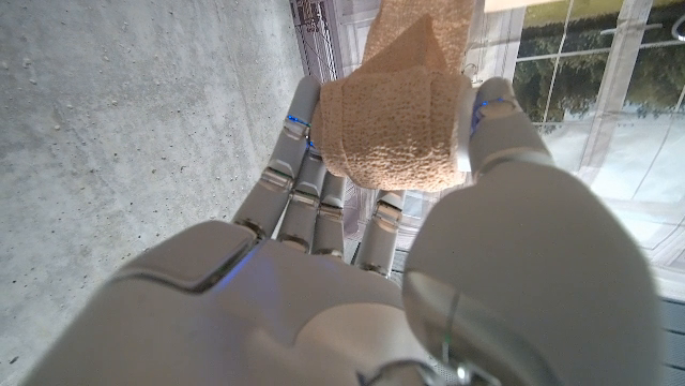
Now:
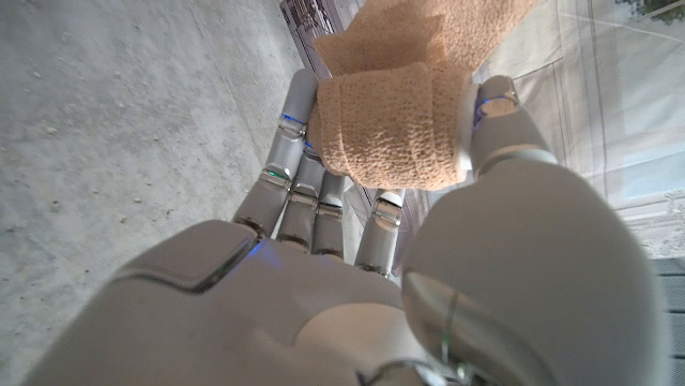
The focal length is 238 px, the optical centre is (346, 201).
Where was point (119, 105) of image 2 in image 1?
[156, 83]
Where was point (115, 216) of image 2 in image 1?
[148, 168]
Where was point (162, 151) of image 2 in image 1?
[182, 121]
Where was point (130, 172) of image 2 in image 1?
[160, 136]
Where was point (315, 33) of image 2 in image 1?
[314, 38]
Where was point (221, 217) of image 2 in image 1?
[217, 175]
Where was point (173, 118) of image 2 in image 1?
[192, 94]
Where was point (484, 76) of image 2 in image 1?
hidden
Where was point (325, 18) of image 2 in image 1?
[326, 28]
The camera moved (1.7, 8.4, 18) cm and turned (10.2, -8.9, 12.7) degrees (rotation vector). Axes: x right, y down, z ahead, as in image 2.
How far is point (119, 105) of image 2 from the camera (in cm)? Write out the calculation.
In image 1: (156, 83)
Lens distortion: small, but non-square pixels can throw off triangulation
Estimated depth ≈ 34.2 cm
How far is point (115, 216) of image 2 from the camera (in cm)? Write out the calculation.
In image 1: (148, 168)
Lens distortion: small
Without the rotation = (148, 168) rotated by (-10.2, 8.9, -12.7) degrees = (205, 248)
Parallax in x = 205 - 115 = 90 px
Pixels from centre = 205 - 346 = -141 px
Depth = (focal length * move right - pixels from centre * move ahead) / parallax = (238 * 1.7 - (-141) * 18) / 90 = (404.6 - (-2538)) / 90 = 2942.6 / 90 = 32.7 cm
